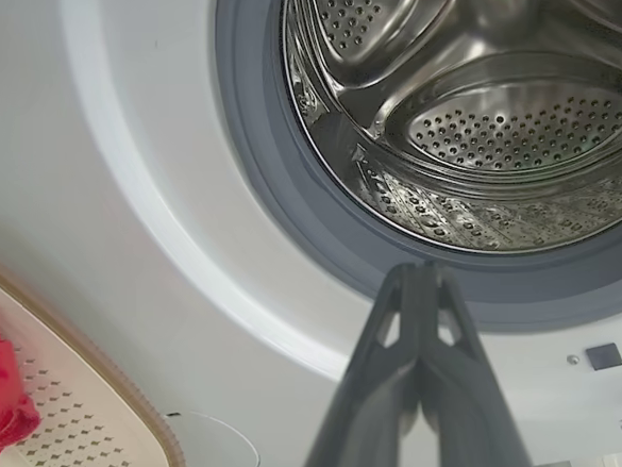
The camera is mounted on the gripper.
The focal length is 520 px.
Prompt: How far are the surface at (x=619, y=346) and the surface at (x=172, y=246) from each other, in metres? Just the number.
Response: 0.338

Prompt: Which one's nearer, the surface at (x=265, y=276) or the surface at (x=153, y=35)?
Response: surface at (x=153, y=35)

Prompt: What's the z-distance of the surface at (x=172, y=246) from the camera, in metres? Just the number.
Response: 0.410

Prompt: Would you say the surface at (x=619, y=346) sits under 0.2m away from the camera? Answer yes or no.
Response: No.

Prompt: Is the surface at (x=491, y=124) less than 2m away from where the picture was taken? Answer yes or no.
Response: Yes.

